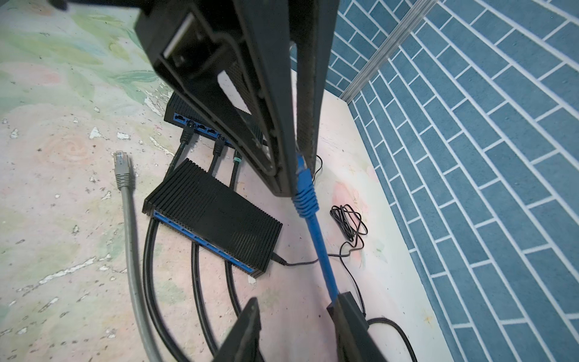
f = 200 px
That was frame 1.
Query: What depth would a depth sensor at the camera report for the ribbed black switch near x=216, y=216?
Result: About 230 mm.
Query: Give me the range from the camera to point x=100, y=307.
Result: About 169 mm.
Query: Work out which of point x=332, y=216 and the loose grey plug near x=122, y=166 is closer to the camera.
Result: The loose grey plug near x=122, y=166.
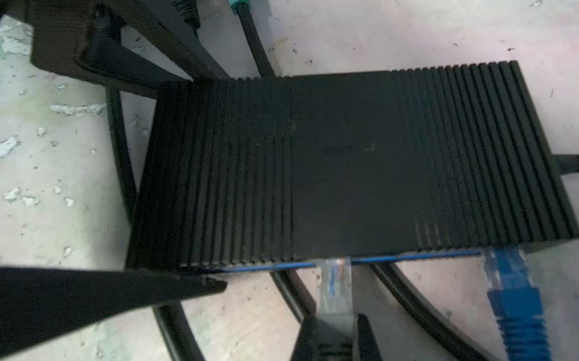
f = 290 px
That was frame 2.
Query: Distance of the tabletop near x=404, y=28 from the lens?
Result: About 149 mm.
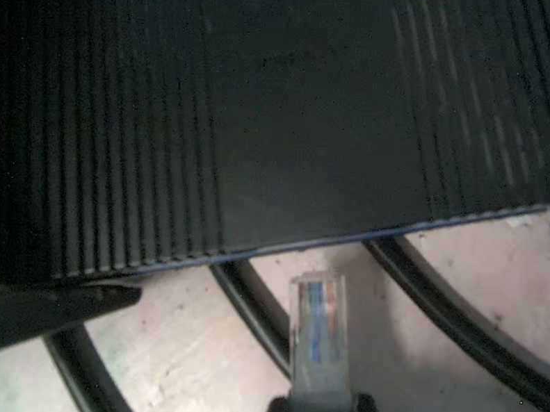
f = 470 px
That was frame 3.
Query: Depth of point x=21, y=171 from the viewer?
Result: About 102 mm.
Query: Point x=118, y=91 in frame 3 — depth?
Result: About 100 mm.
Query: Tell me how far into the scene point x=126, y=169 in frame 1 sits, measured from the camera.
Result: About 220 mm.
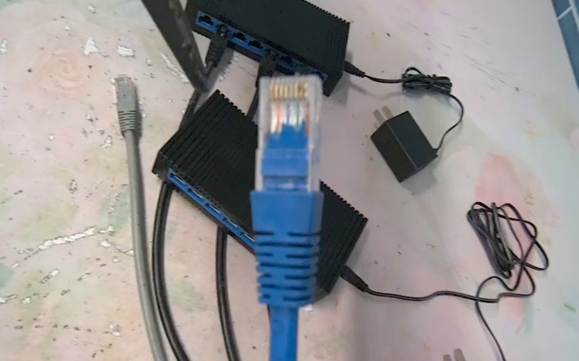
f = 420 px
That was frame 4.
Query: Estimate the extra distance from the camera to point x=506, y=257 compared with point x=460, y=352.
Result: About 62 mm.
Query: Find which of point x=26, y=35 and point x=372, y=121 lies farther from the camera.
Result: Point x=372, y=121.
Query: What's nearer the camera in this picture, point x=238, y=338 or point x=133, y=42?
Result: Point x=238, y=338.
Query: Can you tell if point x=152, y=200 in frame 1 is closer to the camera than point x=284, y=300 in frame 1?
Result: Yes.
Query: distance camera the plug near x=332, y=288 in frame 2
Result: About 94 mm.
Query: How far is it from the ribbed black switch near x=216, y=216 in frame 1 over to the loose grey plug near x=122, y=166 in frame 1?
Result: About 112 mm.
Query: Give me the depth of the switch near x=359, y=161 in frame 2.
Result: About 100 mm.
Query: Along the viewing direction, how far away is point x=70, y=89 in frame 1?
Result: About 241 mm.
